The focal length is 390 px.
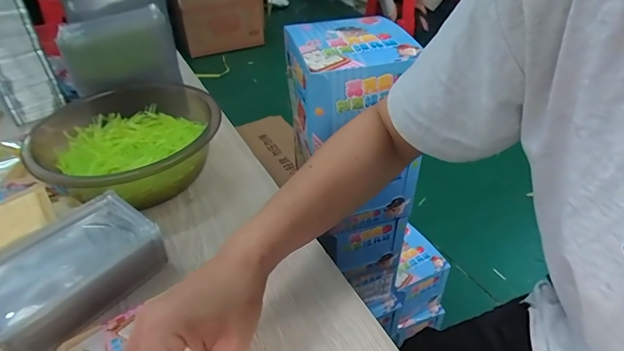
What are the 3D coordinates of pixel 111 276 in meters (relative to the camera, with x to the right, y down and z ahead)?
(-0.179, 0.090, 0.353)

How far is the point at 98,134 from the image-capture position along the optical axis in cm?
53.7

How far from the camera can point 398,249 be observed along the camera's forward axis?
680mm

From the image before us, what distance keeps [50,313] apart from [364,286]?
1.703 feet

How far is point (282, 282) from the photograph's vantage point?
38.1 centimetres

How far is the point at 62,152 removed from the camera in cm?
49.5

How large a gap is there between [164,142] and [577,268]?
1.561 ft

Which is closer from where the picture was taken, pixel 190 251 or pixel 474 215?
pixel 190 251

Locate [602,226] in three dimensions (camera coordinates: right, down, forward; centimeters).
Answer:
(14.6, 2.6, 19.8)

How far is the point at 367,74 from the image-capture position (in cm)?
44.9

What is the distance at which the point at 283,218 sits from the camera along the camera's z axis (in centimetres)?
31.5

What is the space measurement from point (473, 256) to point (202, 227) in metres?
0.992

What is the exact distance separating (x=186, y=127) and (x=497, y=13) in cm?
43.0

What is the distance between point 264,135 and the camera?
1.187 metres

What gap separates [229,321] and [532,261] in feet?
4.007

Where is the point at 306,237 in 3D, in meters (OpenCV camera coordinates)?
(-0.005, 0.053, 0.341)

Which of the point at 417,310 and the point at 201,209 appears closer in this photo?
the point at 201,209

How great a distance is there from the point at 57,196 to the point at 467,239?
1080 millimetres

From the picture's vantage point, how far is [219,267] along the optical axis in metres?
0.274

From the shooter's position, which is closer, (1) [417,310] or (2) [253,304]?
(2) [253,304]

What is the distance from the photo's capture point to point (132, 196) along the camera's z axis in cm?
44.4

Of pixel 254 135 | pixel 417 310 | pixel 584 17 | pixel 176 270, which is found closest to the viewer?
pixel 584 17

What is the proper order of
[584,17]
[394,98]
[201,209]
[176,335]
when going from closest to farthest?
[584,17], [176,335], [394,98], [201,209]
